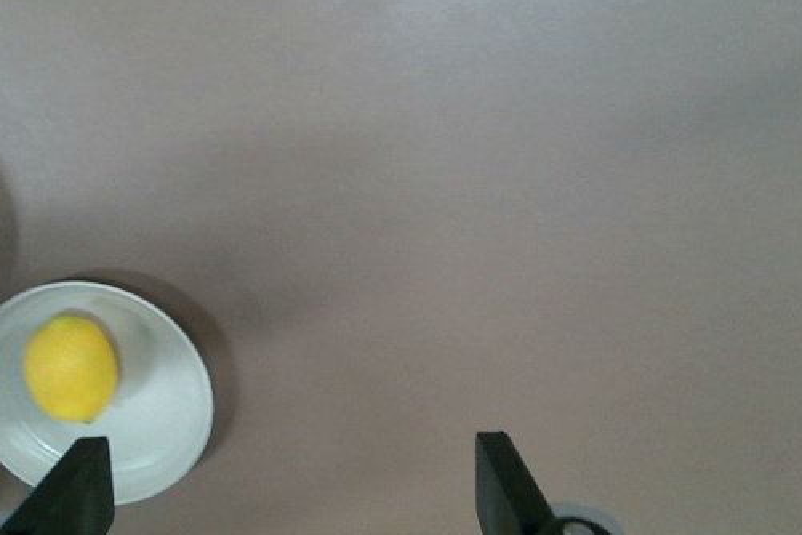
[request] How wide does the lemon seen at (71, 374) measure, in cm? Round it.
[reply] 7 centimetres.
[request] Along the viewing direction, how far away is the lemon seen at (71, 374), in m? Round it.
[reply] 0.45 metres.
